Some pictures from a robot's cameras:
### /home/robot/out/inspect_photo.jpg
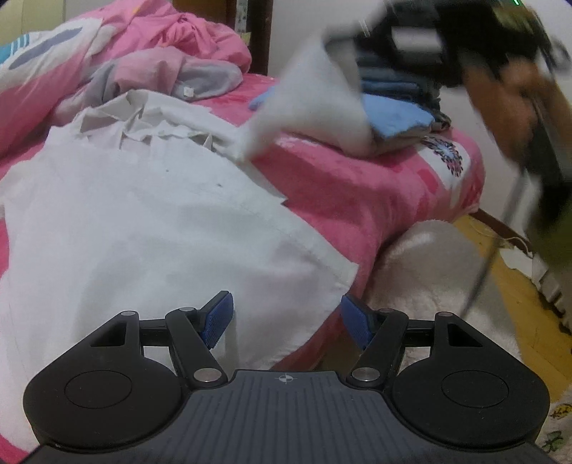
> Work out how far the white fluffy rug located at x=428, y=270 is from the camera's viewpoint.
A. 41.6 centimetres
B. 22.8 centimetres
B
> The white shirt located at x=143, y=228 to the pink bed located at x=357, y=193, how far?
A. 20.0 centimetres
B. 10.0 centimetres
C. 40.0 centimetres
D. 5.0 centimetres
A
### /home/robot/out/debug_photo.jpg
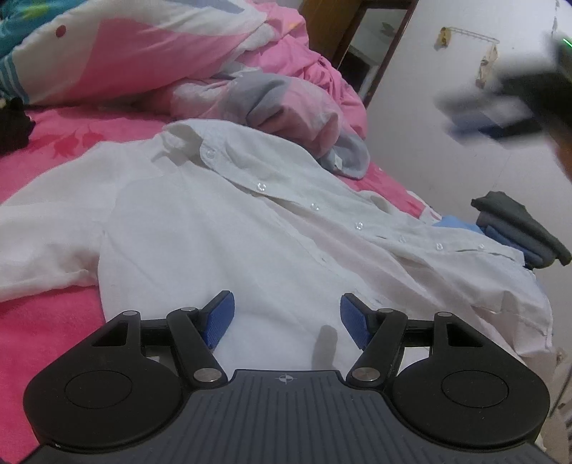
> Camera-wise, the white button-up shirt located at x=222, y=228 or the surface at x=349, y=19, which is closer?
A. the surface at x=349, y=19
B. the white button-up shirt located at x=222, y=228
B
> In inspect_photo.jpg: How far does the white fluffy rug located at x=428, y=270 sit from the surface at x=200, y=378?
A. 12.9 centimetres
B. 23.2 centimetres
B
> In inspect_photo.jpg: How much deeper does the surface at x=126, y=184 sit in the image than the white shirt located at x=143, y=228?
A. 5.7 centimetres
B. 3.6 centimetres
A
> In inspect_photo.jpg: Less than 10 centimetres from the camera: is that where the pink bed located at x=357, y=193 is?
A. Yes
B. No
B
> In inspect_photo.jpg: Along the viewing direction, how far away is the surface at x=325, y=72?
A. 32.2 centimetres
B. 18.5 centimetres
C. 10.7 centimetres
B
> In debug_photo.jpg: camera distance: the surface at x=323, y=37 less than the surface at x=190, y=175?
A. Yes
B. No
B
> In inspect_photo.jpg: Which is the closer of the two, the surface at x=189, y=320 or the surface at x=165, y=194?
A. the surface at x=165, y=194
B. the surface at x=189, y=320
B
